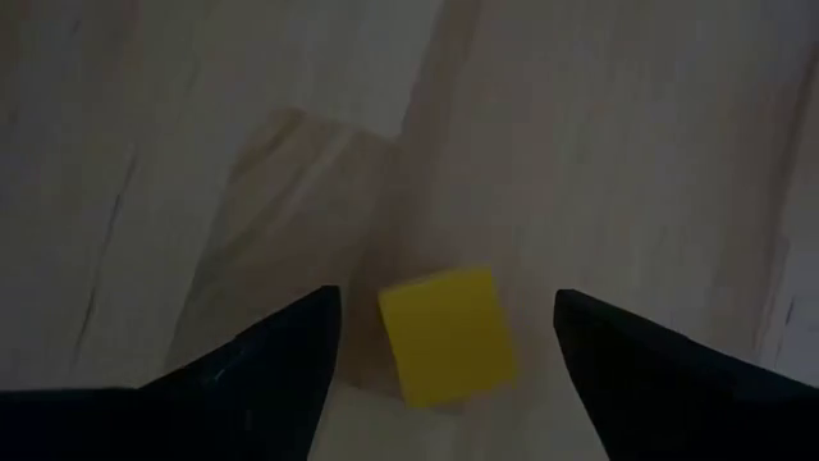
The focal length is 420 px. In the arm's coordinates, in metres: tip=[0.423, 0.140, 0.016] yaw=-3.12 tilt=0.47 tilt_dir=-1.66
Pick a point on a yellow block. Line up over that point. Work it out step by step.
Yellow block: at (448, 332)
Going straight down, the gripper lands at: (453, 304)
Gap right in the image ≈ -0.002 m
Gap up in the image ≈ -0.006 m
Image right, in the arm's axes = (cos(yaw), sin(yaw)) = (cos(-3.12), sin(-3.12)) = (-1.000, -0.022)
Image up, in the arm's axes = (-sin(yaw), cos(yaw)) = (0.022, -1.000)
Move = gap right × image right + gap up × image up = -0.002 × (-1.000, -0.022) + (-0.006) × (0.022, -1.000) = (0.002, 0.006) m
Goal = tip + move = (0.423, 0.140) + (0.002, 0.006) = (0.425, 0.146) m
Length of the move = √(0.002² + 0.006²) = 0.006 m
Already lined up (within 0.02 m)? 0.006 < 0.02, so yes
